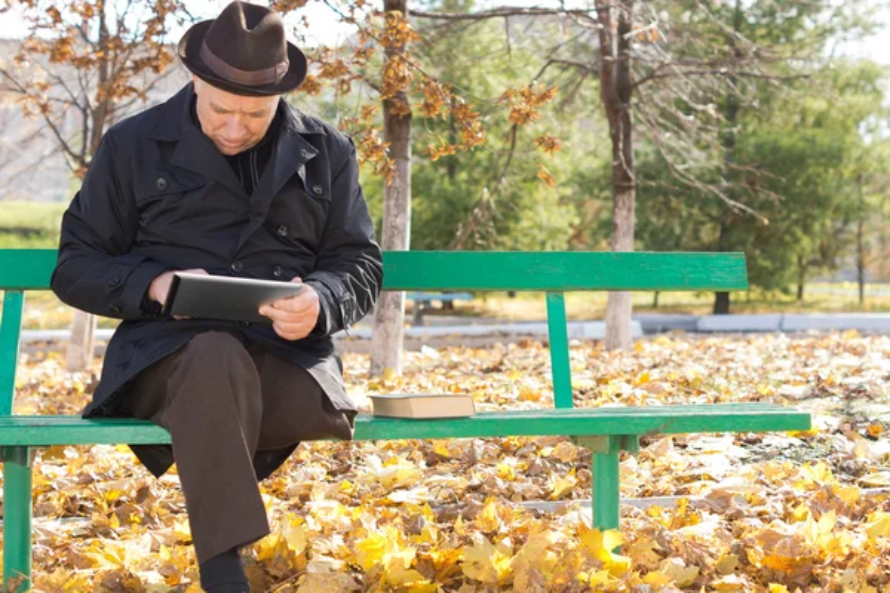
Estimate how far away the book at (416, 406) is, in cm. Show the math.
Endpoints: (371, 406), (474, 406)
Real size ≈ 27.7 cm
Size in pixels = 474 - 371 = 103 px
Focal length ≈ 1130 px
Distance from the camera = focal length * real size / size in pixels = 1130 * 27.7 / 103 = 303.9 cm
